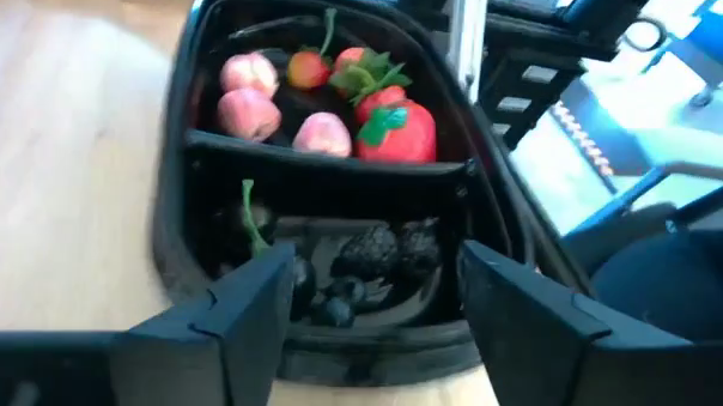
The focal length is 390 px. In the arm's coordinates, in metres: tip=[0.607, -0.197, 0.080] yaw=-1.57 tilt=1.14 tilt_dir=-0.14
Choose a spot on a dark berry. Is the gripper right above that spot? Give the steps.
Dark berry: at (368, 256)
Going straight down, the gripper lands at: (316, 360)
Error right in the image ≈ 0.017 m
Error up in the image ≈ 0.041 m
Image right, in the arm's axes = (cos(yaw), sin(yaw)) = (cos(-1.57), sin(-1.57)) = (0.001, -1.000)
Image up, in the arm's axes = (-sin(yaw), cos(yaw)) = (1.000, 0.001)
Move = error right × image right + error up × image up = 0.017 × (0.001, -1.000) + 0.041 × (1.000, 0.001) = (0.041, -0.017) m
Target = tip + move = (0.607, -0.197) + (0.041, -0.017) = (0.648, -0.214) m
Length of the move = √(0.041² + (-0.017)²) = 0.044 m
Lined up (within 0.02 m)? 0.044 ≥ 0.02, so no
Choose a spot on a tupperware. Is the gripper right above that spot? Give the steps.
Tupperware: at (407, 345)
Going straight down, the gripper lands at: (316, 360)
Error right in the image ≈ 0.017 m
Error up in the image ≈ -0.013 m, ignoring height (the point only appears above the landing spot because of the viewpoint)
Image right, in the arm's axes = (cos(yaw), sin(yaw)) = (cos(-1.57), sin(-1.57)) = (0.001, -1.000)
Image up, in the arm's axes = (-sin(yaw), cos(yaw)) = (1.000, 0.001)
Move = error right × image right + error up × image up = 0.017 × (0.001, -1.000) + (-0.013) × (1.000, 0.001) = (-0.013, -0.017) m
Target = tip + move = (0.607, -0.197) + (-0.013, -0.017) = (0.594, -0.214) m
Length of the move = √((-0.013)² + (-0.017)²) = 0.021 m
Lined up (within 0.02 m)? 0.021 ≥ 0.02, so no
